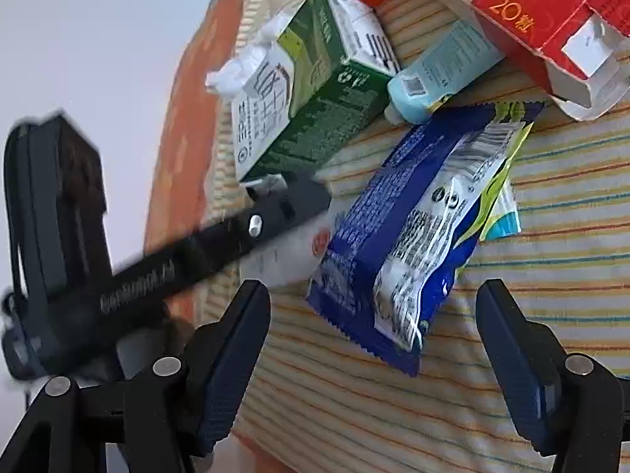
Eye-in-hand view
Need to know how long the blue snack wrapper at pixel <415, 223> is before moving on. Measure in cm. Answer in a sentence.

End to end, the blue snack wrapper at pixel <415, 223> spans about 10 cm.

